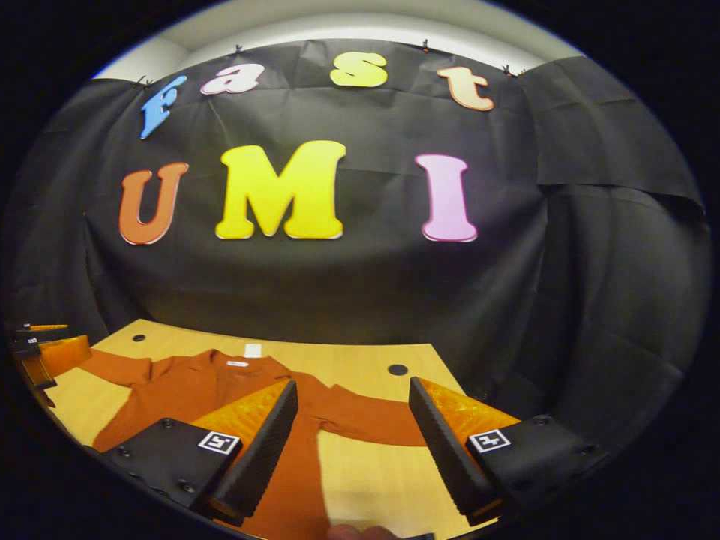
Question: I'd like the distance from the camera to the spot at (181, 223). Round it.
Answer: 57 centimetres

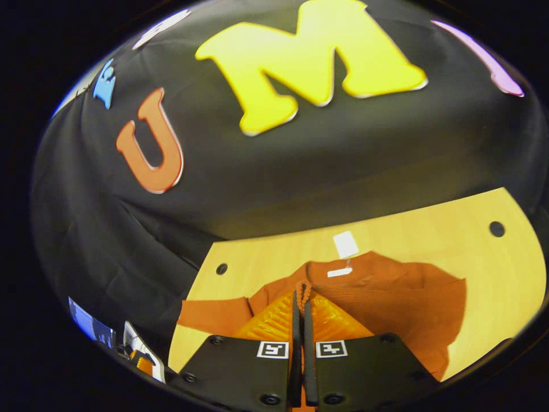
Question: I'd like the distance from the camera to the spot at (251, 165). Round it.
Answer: 41 centimetres

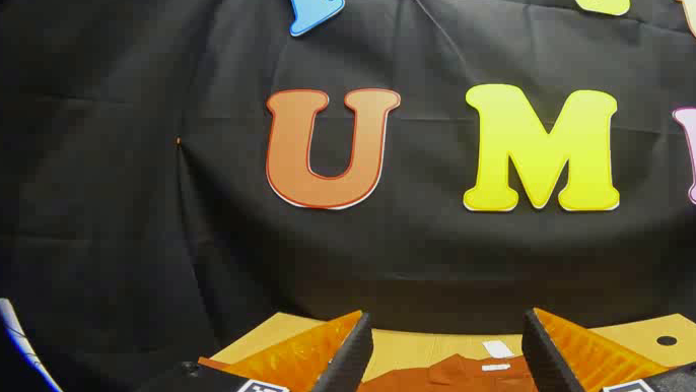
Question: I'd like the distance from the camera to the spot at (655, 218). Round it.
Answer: 49 centimetres

